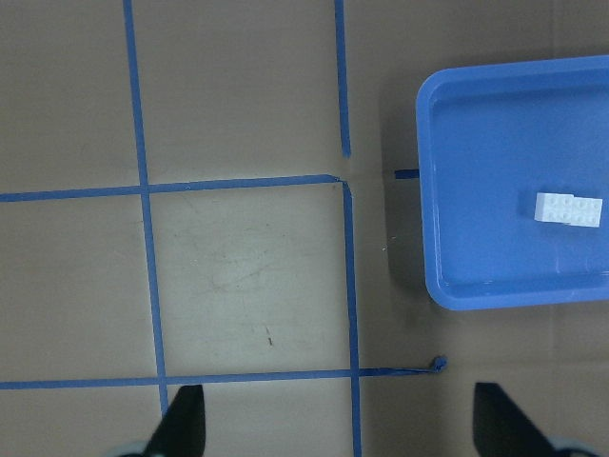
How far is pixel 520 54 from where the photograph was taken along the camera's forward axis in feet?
1.630

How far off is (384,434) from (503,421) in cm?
47.7

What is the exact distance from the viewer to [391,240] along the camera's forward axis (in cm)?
52.4

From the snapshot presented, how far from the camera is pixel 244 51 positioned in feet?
1.656

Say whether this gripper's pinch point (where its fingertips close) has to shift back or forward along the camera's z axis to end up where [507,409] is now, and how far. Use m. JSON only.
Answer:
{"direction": "back", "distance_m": 0.036}

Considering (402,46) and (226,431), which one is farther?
(226,431)

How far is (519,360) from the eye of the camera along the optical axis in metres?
0.536

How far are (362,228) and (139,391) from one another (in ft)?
1.129

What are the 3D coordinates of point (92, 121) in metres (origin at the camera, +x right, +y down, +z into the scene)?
(-0.252, -0.128, 0.518)

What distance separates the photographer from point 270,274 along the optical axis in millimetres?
533

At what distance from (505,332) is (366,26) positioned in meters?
0.396

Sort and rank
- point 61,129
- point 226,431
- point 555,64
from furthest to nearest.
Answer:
point 226,431 > point 61,129 > point 555,64

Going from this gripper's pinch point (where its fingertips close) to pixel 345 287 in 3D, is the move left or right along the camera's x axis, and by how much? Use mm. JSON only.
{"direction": "right", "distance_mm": 34}

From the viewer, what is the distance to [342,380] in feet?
1.787

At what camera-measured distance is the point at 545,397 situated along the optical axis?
54.1cm

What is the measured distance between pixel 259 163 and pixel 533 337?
0.390 metres

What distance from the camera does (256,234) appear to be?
20.78 inches

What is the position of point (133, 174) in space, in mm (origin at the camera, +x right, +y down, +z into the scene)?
(-206, -66, 524)

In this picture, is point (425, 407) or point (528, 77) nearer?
point (528, 77)

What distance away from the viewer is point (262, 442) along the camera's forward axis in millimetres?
557

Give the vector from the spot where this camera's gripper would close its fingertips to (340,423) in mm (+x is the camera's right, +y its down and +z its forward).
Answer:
(29, 183, 391)

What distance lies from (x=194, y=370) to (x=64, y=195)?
10.42 inches

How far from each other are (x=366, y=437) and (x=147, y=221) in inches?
14.94

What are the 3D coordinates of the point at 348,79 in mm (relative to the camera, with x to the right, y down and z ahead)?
(48, -173, 505)

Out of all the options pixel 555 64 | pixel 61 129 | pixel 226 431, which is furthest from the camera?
pixel 226 431

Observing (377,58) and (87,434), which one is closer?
(377,58)

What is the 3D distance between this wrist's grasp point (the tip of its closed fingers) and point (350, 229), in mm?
370
